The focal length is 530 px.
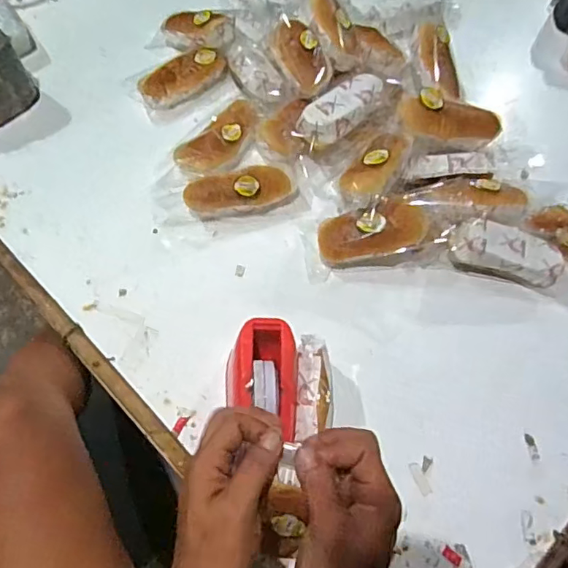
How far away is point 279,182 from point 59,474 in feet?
1.60

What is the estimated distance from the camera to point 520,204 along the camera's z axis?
0.80 meters

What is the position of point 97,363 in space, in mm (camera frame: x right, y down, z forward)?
(-239, 101, 656)

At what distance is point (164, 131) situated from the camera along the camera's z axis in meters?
0.82

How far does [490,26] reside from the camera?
42.70 inches

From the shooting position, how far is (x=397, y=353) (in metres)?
0.72

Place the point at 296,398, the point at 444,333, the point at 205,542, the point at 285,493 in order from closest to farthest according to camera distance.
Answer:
the point at 205,542
the point at 285,493
the point at 296,398
the point at 444,333

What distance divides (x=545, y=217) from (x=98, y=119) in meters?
0.68

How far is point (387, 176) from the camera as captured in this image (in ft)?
2.35

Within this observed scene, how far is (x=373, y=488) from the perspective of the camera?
14.39 inches

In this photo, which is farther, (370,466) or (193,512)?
(370,466)

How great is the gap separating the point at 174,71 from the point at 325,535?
0.73 m

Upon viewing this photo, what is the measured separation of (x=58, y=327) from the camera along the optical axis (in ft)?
2.17

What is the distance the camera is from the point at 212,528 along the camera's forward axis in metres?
0.33

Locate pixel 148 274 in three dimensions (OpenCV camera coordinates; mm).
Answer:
(-188, -14, 720)

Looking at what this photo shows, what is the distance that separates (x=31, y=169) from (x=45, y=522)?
529 millimetres

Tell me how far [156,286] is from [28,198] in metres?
0.24

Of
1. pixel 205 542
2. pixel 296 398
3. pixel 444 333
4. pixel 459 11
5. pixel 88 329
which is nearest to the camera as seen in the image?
pixel 205 542

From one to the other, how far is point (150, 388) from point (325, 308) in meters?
0.26

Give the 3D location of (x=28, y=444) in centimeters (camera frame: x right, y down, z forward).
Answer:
(-23.7, 14.9, 46.7)

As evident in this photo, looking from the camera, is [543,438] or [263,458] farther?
[543,438]

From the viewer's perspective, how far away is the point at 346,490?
1.178 ft
